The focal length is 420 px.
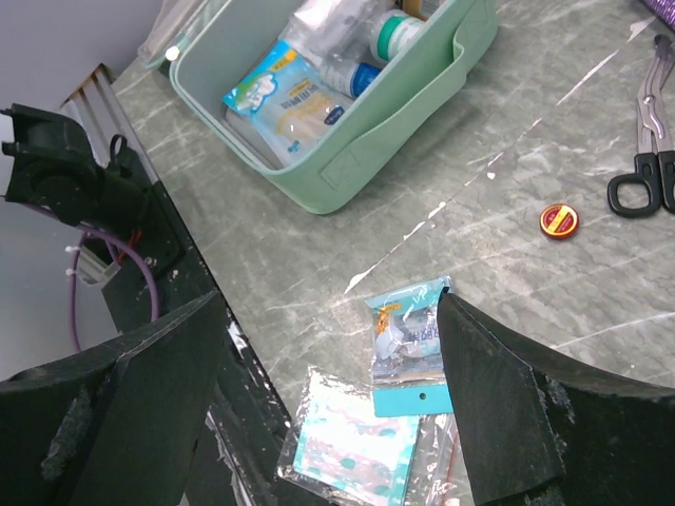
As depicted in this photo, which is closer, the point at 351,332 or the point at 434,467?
the point at 434,467

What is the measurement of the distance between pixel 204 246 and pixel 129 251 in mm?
91

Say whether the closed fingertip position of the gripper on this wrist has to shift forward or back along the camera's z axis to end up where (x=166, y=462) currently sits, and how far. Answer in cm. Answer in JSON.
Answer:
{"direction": "back", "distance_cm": 4.9}

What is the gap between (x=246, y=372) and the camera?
37.3 cm

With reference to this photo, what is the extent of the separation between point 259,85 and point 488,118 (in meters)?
0.238

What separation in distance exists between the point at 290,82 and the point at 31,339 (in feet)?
1.445

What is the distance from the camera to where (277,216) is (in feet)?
1.346

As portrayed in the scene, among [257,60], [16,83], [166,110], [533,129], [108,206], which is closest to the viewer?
[533,129]

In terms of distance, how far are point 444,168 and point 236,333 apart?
24.1 cm

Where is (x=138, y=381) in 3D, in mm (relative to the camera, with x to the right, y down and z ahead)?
(-44, 28, 87)

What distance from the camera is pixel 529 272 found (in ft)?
0.991

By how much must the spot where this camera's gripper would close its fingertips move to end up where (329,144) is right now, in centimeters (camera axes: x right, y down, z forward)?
(-0.7, -9.8, 16.3)

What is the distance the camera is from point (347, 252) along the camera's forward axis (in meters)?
0.368

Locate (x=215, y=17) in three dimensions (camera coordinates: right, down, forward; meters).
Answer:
(-0.130, -0.235, 0.413)

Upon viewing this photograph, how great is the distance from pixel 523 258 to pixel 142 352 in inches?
11.02

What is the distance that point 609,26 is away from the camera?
1.089ft

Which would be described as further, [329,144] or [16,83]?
[16,83]

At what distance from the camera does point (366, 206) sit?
1.226 ft

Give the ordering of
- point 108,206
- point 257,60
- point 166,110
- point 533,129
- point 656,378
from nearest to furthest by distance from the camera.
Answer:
point 656,378
point 533,129
point 108,206
point 257,60
point 166,110

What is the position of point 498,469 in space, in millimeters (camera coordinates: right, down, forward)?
(33, 48, 89)

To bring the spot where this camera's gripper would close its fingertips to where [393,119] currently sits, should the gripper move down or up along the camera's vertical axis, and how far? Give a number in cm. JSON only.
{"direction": "up", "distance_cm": 11.8}

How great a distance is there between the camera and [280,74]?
436 millimetres

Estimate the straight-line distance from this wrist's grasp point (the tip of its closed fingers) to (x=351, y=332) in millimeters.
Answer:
201

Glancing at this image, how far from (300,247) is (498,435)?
0.313 meters

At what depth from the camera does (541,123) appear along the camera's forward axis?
0.331 m

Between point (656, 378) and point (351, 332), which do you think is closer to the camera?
point (656, 378)

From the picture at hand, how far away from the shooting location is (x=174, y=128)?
0.516 metres
